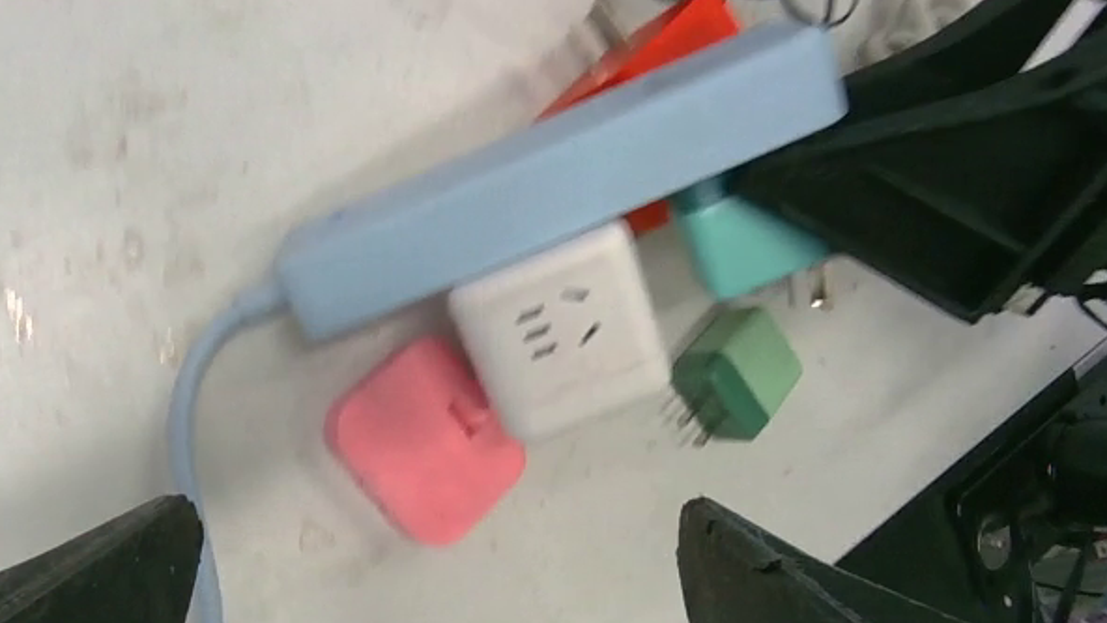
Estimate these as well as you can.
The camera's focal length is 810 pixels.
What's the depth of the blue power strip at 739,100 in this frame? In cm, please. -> Around 23 cm
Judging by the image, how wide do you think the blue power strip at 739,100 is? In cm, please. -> Around 4 cm
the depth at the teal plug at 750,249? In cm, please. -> Around 26 cm
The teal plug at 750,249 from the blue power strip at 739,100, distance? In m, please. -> Around 0.05 m
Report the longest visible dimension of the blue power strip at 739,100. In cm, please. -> Around 17 cm
